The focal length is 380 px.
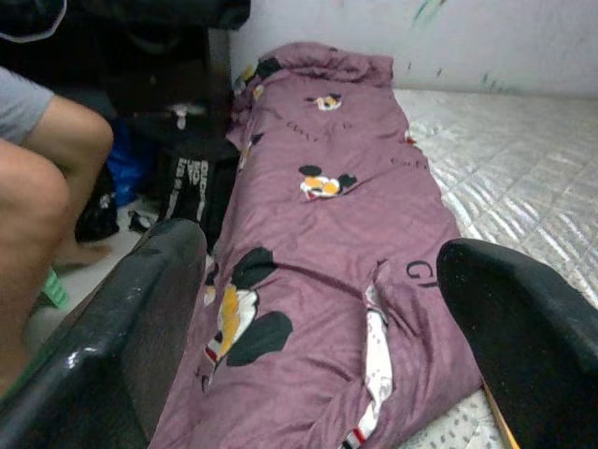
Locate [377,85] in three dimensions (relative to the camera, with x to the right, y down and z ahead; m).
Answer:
(0.260, -0.476, 1.308)

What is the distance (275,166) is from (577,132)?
3.286 ft

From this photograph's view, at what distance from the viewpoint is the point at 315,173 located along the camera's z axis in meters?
0.856

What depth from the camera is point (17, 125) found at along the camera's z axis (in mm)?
727

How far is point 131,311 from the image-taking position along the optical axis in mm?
61

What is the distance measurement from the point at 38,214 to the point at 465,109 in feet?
4.130

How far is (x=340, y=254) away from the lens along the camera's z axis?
62.8 centimetres

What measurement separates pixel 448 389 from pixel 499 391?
0.376 meters

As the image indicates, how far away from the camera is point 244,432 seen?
0.391 metres

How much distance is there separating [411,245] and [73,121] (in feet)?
2.372

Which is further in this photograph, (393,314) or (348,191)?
(348,191)

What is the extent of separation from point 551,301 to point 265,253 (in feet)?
1.875

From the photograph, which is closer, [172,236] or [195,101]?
[172,236]

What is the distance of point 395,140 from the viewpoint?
0.993 meters

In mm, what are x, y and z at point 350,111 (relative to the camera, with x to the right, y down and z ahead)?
(144, -333, 1127)

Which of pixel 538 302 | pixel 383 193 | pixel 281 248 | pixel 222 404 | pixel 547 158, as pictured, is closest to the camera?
pixel 538 302

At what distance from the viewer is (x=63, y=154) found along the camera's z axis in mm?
804

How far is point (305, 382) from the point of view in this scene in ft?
1.388

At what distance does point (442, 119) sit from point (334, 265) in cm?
82.6

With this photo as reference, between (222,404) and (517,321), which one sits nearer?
(517,321)

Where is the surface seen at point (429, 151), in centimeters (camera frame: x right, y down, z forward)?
(34.0, -19.5, 101.7)

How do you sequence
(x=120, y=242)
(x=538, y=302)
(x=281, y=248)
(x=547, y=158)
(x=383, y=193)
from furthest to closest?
(x=120, y=242), (x=547, y=158), (x=383, y=193), (x=281, y=248), (x=538, y=302)

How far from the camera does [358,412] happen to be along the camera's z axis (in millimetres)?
371
